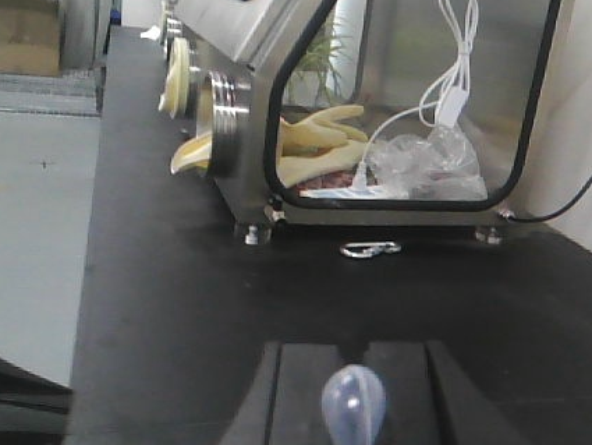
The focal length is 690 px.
point (98, 360) depth estimate (m): 0.629
point (562, 325) depth estimate (m): 0.815
point (374, 204) depth estimate (m): 0.954
point (525, 175) depth estimate (m): 1.009
point (333, 66) depth estimate (m): 1.715
